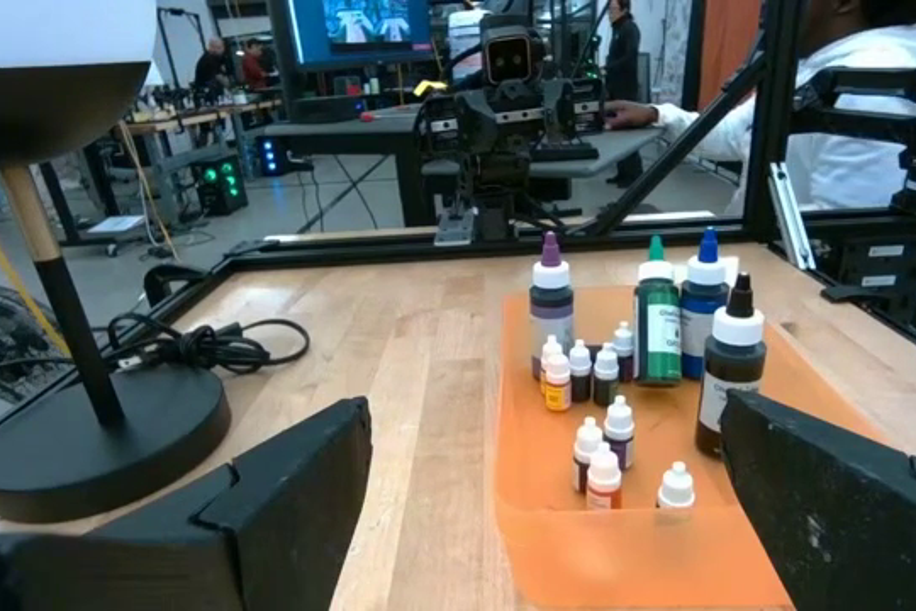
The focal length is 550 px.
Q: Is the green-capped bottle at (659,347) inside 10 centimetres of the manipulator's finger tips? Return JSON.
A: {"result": false}
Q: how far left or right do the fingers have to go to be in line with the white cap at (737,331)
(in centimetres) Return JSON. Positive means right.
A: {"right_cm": 13.1}
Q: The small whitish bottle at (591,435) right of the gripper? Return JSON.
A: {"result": true}
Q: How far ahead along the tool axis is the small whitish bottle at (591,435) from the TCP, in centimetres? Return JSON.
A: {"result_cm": 17.4}
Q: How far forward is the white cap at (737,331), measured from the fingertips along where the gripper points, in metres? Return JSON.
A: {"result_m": 0.198}
